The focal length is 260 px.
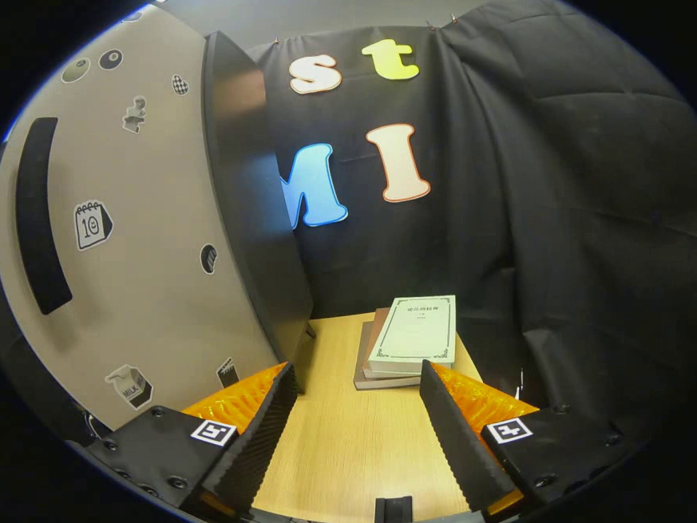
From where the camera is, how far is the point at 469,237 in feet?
2.574

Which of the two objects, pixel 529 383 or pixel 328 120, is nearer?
pixel 529 383

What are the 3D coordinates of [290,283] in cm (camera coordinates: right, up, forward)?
(-13.9, -6.1, 59.7)

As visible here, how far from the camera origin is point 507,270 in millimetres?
722

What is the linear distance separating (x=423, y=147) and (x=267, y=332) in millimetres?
768

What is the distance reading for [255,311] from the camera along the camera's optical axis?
16.24 inches

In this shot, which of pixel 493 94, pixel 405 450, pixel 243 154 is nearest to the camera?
pixel 405 450

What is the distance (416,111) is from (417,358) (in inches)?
33.42

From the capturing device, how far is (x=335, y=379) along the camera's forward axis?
55.2 centimetres

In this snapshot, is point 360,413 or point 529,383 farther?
point 529,383

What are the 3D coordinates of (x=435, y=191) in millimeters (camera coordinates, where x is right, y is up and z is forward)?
(287, 265, 782)

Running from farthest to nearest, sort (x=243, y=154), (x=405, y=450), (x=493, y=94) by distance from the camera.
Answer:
(x=493, y=94), (x=243, y=154), (x=405, y=450)

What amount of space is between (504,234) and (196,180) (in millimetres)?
805

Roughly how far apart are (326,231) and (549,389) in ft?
2.949

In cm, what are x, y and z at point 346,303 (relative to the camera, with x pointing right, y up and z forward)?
(-0.9, -17.0, 89.2)

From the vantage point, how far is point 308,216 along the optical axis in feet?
2.702

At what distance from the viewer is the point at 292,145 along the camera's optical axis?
0.771 meters

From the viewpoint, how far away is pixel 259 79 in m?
0.522

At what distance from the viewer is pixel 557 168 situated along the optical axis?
460mm

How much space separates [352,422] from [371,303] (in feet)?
1.714

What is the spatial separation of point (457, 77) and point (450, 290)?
90.1 centimetres

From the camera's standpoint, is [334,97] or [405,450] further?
[334,97]

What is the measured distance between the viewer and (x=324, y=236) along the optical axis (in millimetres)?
839
